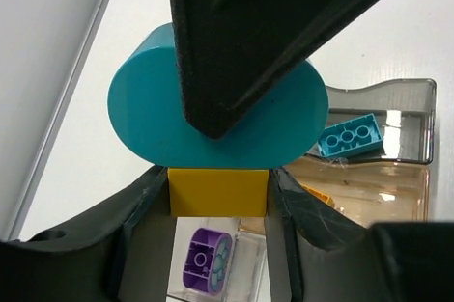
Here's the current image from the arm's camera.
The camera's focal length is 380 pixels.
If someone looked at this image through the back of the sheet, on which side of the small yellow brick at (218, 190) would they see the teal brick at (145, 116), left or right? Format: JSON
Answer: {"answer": "right"}
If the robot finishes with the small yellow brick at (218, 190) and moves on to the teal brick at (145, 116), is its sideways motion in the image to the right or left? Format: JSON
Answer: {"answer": "left"}
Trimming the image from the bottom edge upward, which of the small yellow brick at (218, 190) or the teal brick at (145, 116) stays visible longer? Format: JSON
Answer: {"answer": "the teal brick"}
